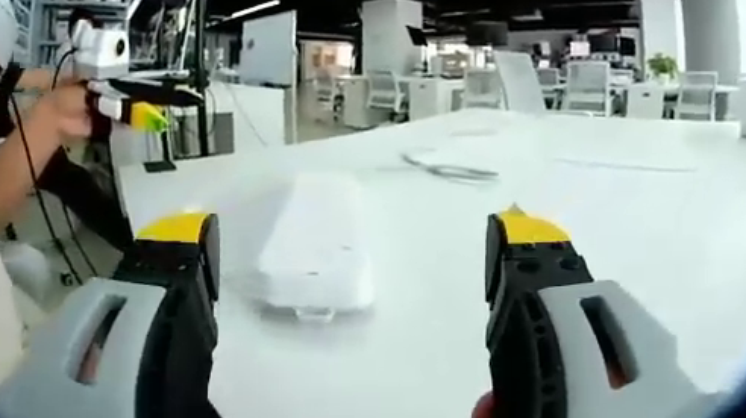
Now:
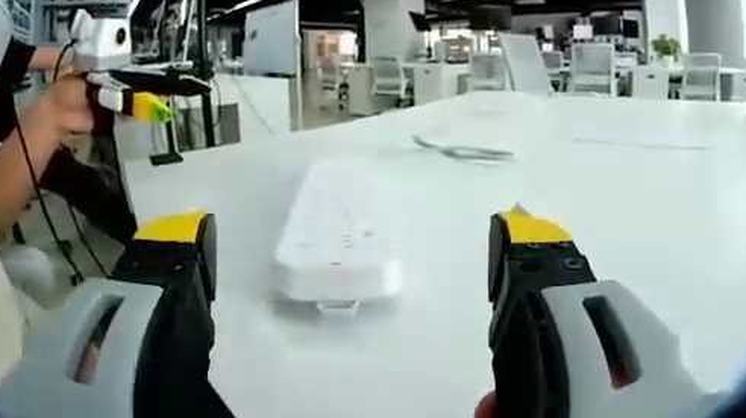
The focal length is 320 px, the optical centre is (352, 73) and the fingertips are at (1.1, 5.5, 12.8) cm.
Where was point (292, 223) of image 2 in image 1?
[279, 233]
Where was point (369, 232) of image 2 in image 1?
[355, 245]
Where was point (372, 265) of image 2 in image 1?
[354, 277]
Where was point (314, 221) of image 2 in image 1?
[302, 233]
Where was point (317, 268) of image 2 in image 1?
[300, 277]
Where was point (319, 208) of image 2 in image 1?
[308, 220]
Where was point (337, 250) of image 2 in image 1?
[322, 261]
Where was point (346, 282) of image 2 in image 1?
[328, 291]
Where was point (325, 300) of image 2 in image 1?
[305, 307]
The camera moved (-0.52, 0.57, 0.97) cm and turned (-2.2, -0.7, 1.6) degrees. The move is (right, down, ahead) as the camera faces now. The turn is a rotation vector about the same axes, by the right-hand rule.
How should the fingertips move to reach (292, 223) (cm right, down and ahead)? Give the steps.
Same point in image 1: (279, 233)
Lens distortion: too large to triangulate
Depth by eye ~ 19.8 cm
Right of the camera ~ -4.1 cm
Down from the camera ~ 10.2 cm
From the fingertips = (right, down, depth) - fingertips = (-4.1, 10.2, 19.8) - (1.1, 5.5, 12.8) = (-5.2, 4.7, 7.0) cm
Would the fingertips close on that exact spot? no
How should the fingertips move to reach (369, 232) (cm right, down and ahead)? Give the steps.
Same point in image 1: (355, 245)
Lens distortion: too large to triangulate
Depth by eye ~ 18.3 cm
Right of the camera ~ 1.0 cm
Down from the camera ~ 10.0 cm
From the fingertips = (right, down, depth) - fingertips = (1.0, 10.0, 18.3) - (1.1, 5.5, 12.8) = (-0.1, 4.5, 5.5) cm
Would the fingertips close on that exact spot? no
